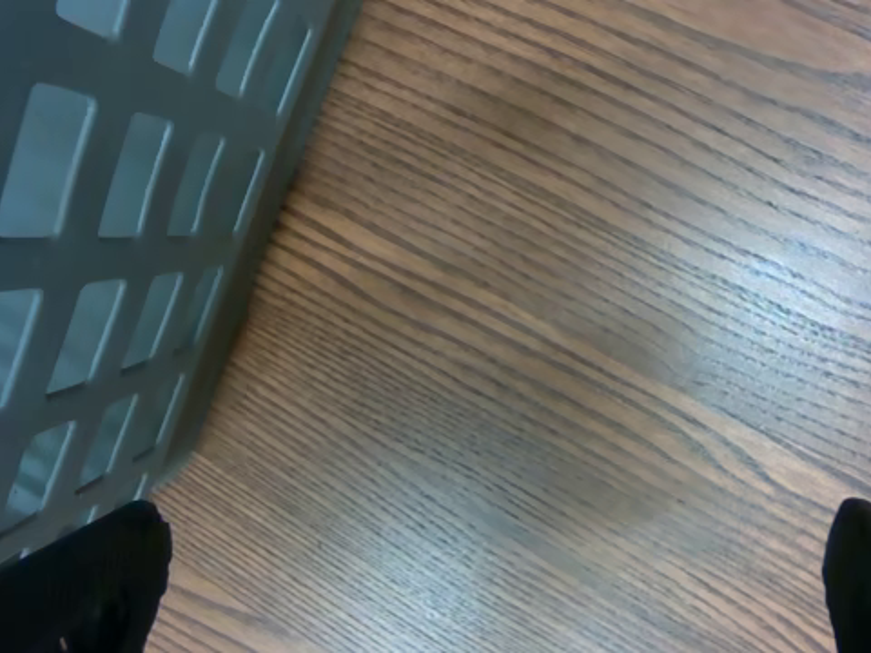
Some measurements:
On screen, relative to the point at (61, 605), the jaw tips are higher.
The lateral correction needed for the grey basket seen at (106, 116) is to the left.
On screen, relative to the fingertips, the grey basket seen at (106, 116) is higher.
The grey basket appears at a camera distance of 5 in.
